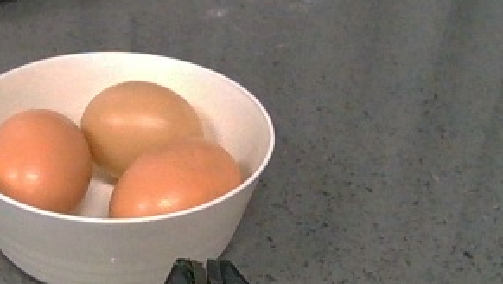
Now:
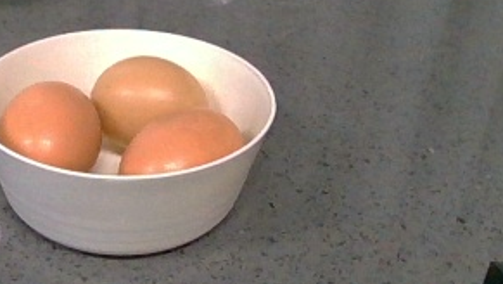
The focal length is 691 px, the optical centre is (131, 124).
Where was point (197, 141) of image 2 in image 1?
[192, 177]
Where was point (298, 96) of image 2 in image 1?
[296, 118]
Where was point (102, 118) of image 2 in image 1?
[92, 148]
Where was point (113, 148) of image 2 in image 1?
[104, 177]
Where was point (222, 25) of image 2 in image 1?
[217, 41]
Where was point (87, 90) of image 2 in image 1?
[76, 118]
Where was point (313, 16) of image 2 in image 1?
[311, 31]
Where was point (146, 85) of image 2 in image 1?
[138, 113]
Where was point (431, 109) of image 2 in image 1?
[434, 132]
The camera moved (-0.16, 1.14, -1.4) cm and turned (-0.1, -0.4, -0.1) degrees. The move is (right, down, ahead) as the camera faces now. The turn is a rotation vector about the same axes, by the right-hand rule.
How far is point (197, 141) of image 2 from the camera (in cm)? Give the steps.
Same point in image 1: (192, 177)
Lens distortion: small
Without the rotation = (192, 177) rotated by (0.1, 0.4, 0.1) degrees = (197, 176)
Parallax in y = 176 − 141 = 35 px
Pixels from centre = 176 − 124 = 52 px
Depth = (focal length × move down − pixels from centre × move ahead) / parallax = (691 × 1.14 − 52 × (-1.4)) / 35 = (787.74 − (-72.8)) / 35 = 860.54 / 35 = 24.6 cm
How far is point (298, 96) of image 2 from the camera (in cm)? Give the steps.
Same point in image 1: (296, 118)
Lens distortion: small
Without the rotation = (296, 118) rotated by (0.1, 0.4, 0.1) degrees = (301, 117)
Parallax in y = 117 − 96 = 21 px
Pixels from centre = 117 − 124 = -7 px
Depth = (focal length × move down − pixels from centre × move ahead) / parallax = (691 × 1.14 − (-7) × (-1.4)) / 21 = (787.74 − 9.8) / 21 = 777.94 / 21 = 37.0 cm
